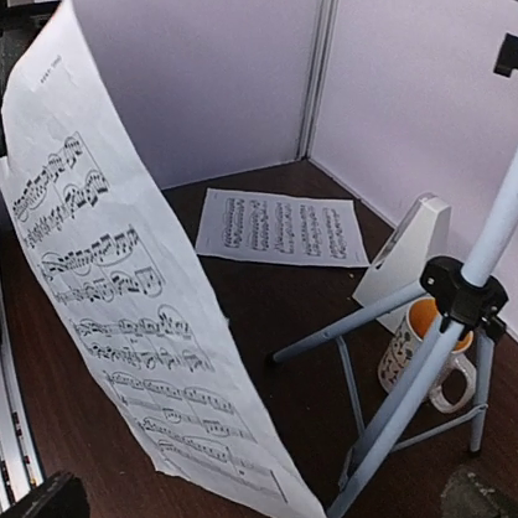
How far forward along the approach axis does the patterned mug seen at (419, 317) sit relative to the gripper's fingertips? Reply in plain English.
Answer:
Counting only the direction the gripper points, the patterned mug seen at (419, 317) is ahead of the jaw tips by 36.5 centimetres.
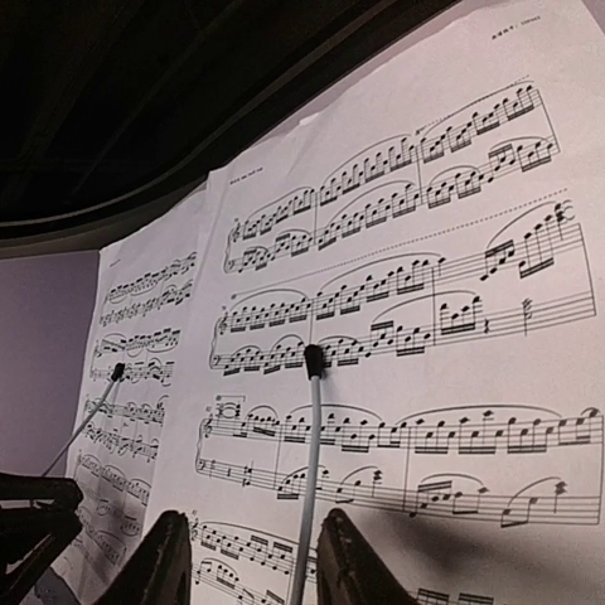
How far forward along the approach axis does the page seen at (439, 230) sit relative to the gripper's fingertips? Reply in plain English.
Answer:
Counting only the direction the gripper points, the page seen at (439, 230) is ahead of the jaw tips by 5.4 centimetres.
